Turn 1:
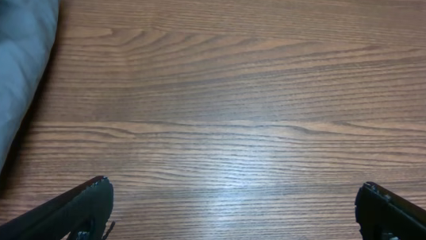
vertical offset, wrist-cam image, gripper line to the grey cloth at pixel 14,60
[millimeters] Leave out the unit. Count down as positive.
-5
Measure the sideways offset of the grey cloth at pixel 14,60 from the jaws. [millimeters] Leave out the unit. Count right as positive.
-195
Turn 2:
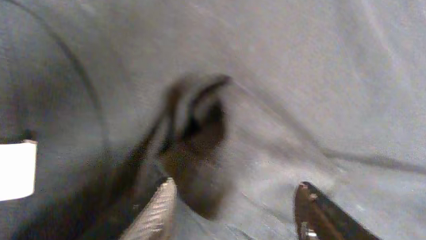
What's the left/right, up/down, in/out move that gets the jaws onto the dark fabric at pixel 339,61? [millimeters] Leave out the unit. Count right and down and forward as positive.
+87, -7, +138
